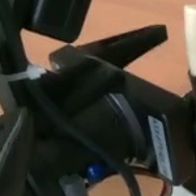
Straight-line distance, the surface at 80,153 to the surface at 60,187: 0.8 inches.
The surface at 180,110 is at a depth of 9.6 inches.
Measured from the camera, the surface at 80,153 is 9.5 inches away.
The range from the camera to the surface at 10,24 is 8.2 inches.
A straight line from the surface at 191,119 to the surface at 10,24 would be 4.5 inches long.
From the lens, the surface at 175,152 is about 9.8 inches away.
